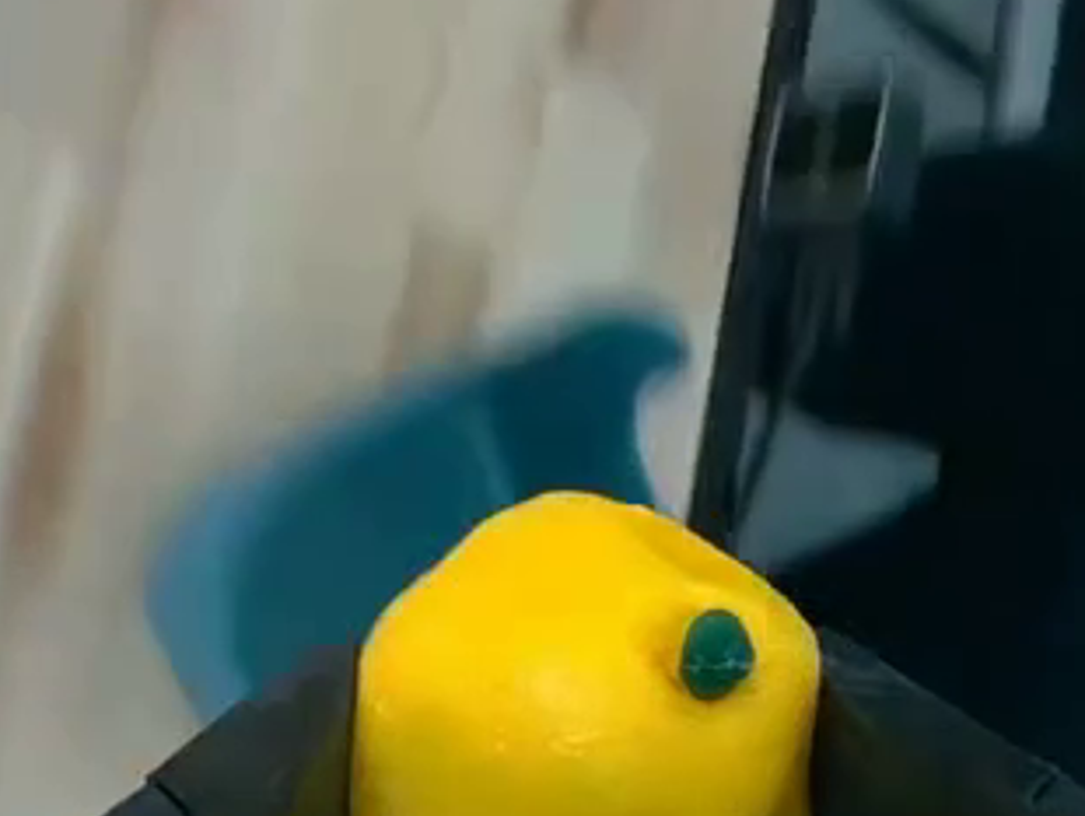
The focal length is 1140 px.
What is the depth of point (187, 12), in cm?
28.8
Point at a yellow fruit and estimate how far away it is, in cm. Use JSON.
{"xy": [579, 803], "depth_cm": 8.6}
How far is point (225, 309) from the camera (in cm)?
29.6
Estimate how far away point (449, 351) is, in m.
0.338
